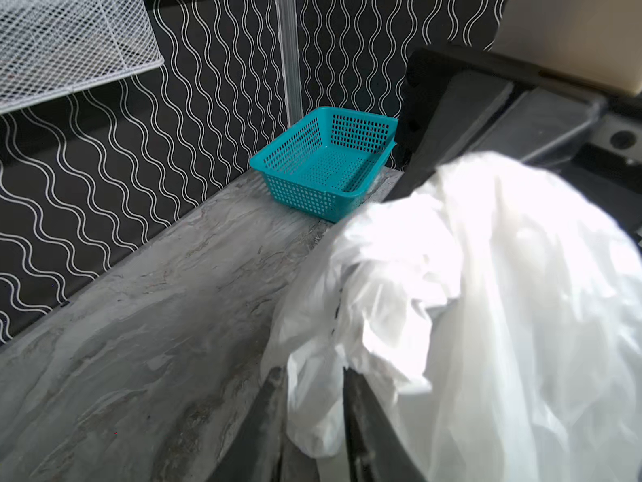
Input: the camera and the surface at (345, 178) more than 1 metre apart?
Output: Nope
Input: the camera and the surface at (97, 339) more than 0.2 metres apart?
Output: Yep
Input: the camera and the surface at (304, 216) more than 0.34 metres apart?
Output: Yep
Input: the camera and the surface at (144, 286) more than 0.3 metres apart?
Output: Yep
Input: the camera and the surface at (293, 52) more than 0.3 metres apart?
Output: Yep
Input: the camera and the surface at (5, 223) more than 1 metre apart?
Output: Nope
